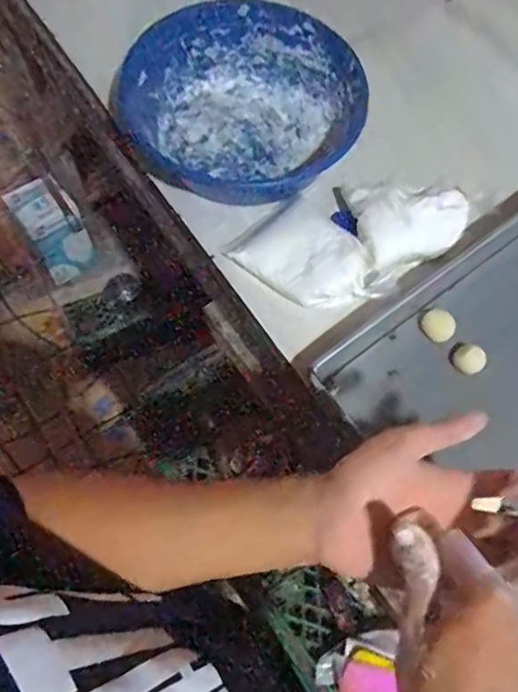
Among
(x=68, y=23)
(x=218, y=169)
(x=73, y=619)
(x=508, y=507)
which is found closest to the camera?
(x=73, y=619)

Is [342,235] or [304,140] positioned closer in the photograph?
[342,235]

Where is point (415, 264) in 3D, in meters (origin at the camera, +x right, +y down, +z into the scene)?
(0.170, -0.087, 0.632)

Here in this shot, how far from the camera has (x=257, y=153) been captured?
707 millimetres

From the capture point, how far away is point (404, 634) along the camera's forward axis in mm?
320

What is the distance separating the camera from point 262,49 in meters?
0.735

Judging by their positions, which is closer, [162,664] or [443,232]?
[162,664]

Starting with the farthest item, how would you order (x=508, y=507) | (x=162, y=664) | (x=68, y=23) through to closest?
(x=68, y=23), (x=508, y=507), (x=162, y=664)

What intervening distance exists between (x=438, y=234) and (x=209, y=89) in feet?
1.117

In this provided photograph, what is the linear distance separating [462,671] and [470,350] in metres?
0.345

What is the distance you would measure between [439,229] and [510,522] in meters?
0.338

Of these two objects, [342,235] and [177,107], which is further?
[177,107]

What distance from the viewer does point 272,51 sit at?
73.3 centimetres

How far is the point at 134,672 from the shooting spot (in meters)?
0.301

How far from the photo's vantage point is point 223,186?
0.677 metres

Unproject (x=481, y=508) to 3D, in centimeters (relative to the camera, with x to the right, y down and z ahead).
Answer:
(15.3, 11.2, 38.8)

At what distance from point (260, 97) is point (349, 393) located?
390 millimetres

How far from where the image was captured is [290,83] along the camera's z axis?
74.0 cm

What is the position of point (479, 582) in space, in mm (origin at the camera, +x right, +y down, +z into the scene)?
(119, 128, 302)

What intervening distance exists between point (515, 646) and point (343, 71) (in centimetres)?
63.5

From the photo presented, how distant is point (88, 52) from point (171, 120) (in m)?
0.283

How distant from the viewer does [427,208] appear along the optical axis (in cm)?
61.3

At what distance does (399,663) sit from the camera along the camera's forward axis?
31.4 centimetres
